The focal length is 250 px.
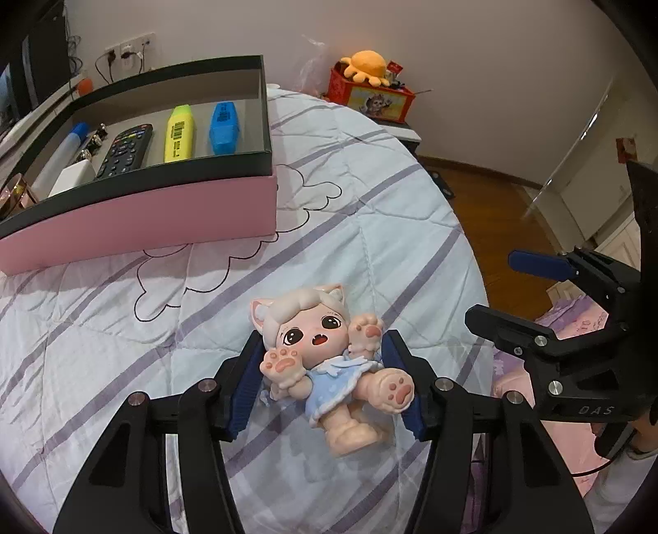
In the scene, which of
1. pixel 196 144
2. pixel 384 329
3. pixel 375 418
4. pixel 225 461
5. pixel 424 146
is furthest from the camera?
pixel 424 146

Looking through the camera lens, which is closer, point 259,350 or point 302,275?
point 259,350

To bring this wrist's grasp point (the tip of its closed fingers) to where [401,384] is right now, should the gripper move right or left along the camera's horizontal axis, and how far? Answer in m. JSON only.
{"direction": "right", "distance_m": 0.026}

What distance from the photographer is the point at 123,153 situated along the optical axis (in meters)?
0.15

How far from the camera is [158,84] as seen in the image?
192mm

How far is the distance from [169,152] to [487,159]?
2.11 m

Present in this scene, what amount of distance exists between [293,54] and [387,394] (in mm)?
1144

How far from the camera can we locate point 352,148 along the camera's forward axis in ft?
0.70

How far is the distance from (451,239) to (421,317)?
77 mm

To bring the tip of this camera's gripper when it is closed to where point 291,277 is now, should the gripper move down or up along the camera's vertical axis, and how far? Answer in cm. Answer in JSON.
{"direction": "up", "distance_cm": 3.1}

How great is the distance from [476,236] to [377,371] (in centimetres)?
146.4

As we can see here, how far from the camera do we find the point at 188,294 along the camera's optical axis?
0.12 metres

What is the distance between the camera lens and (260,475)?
8.3 centimetres

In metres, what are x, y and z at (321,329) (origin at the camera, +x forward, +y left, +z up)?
(0.098, 0.001, -0.023)

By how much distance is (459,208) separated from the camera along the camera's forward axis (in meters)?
1.35

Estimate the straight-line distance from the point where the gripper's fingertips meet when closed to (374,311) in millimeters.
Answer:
31

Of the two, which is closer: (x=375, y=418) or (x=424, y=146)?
(x=375, y=418)

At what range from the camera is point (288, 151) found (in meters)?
0.20

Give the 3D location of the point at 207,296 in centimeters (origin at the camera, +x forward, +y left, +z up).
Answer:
(12.4, 6.1, -1.4)

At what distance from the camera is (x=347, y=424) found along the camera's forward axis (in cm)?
7.5

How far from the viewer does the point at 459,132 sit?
128.6 cm

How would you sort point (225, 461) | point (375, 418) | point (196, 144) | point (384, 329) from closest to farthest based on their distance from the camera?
point (225, 461) < point (375, 418) < point (384, 329) < point (196, 144)

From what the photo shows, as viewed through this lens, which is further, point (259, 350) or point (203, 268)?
point (203, 268)

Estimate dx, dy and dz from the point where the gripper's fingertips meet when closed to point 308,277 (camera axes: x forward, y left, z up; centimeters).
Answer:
(0.9, 0.8, 3.1)

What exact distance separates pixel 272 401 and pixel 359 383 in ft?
0.15

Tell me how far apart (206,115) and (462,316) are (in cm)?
29.9

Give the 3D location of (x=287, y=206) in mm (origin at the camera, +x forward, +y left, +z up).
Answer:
(165, 24, 43)
